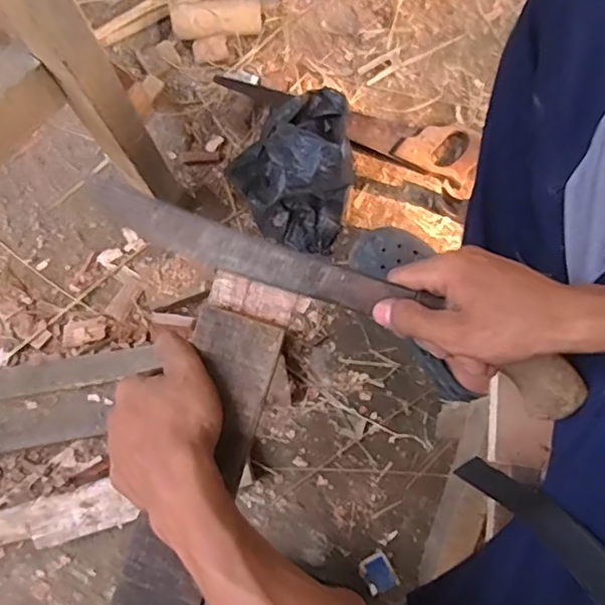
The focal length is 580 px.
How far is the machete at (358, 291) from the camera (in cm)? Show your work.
Endpoints: (93, 181), (586, 399)
Physical size ~ 36.8 cm
Apparent size = sqrt((586 - 93)**2 + (399 - 181)**2) = 539 px
Distance from the camera = focal length * physical size / apparent size = 580 * 36.8 / 539 = 39.6 cm
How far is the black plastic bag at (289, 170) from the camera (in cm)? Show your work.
Endpoints: (324, 87), (323, 255)
Physical size ~ 23.0 cm
Apparent size = sqrt((324 - 323)**2 + (255 - 87)**2) = 168 px
Distance from the camera = focal length * physical size / apparent size = 580 * 23.0 / 168 = 79.4 cm
